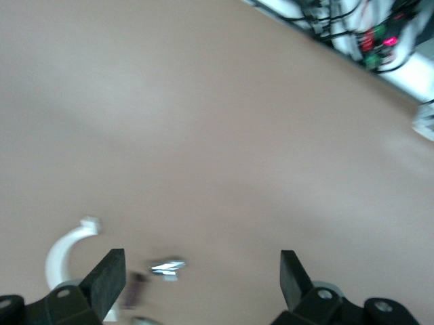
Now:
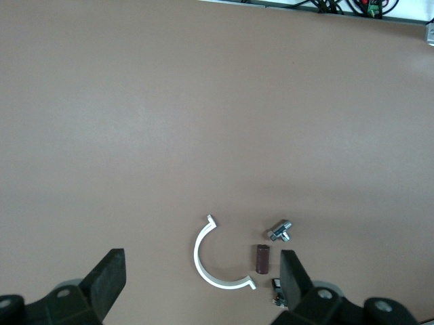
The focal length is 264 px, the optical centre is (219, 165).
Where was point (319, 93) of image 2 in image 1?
[274, 130]
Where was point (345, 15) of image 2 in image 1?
[339, 53]
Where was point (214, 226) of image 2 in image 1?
[95, 233]
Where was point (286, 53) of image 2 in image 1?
[256, 69]
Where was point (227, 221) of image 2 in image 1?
[112, 231]
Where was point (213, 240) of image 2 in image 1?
[88, 248]
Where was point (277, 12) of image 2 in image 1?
[264, 17]
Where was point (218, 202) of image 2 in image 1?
[110, 207]
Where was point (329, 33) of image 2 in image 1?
[314, 67]
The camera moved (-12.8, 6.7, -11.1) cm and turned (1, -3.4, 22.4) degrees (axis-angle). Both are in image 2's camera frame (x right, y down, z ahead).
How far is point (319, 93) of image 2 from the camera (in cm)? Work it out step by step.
In image 1: (274, 130)
Lens distortion: small
Without the rotation = (274, 130) rotated by (-1, 3.4, -22.4) degrees = (273, 113)
Parallax in x = 273 − 319 = -46 px
Pixels from centre = 273 − 219 = 54 px
Depth = (focal length × move right − pixels from centre × move ahead) ÷ parallax = (264 × (-12.8) − 54 × (-11.1)) ÷ (-46) = (-3379.2 − (-599.4)) ÷ (-46) = -2779.8 ÷ (-46) = 60.4 cm
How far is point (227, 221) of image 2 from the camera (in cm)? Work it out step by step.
In image 1: (112, 231)
Lens distortion: small
Without the rotation = (112, 231) rotated by (-1, 3.4, -22.4) degrees = (162, 267)
Parallax in x = 162 − 227 = -65 px
Pixels from centre = 162 − 219 = -57 px
Depth = (focal length × move right − pixels from centre × move ahead) ÷ parallax = (264 × (-12.8) − (-57) × (-11.1)) ÷ (-65) = (-3379.2 − 632.7) ÷ (-65) = -4011.9 ÷ (-65) = 61.7 cm
